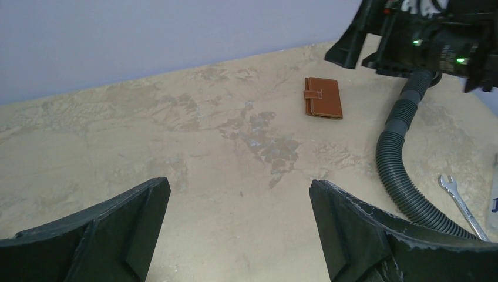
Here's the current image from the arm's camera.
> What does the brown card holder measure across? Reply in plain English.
Best guess: 8.1 centimetres.
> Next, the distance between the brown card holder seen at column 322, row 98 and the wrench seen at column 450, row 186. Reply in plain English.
My estimate is 30.4 centimetres.
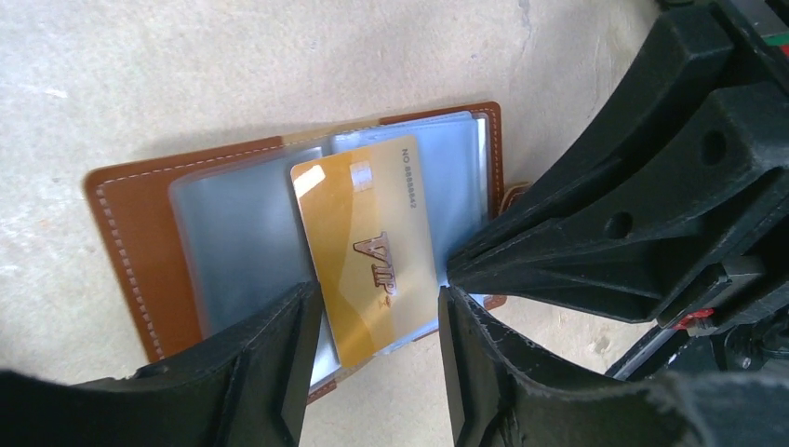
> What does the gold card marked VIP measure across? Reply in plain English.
Best guess: 5.0 centimetres.
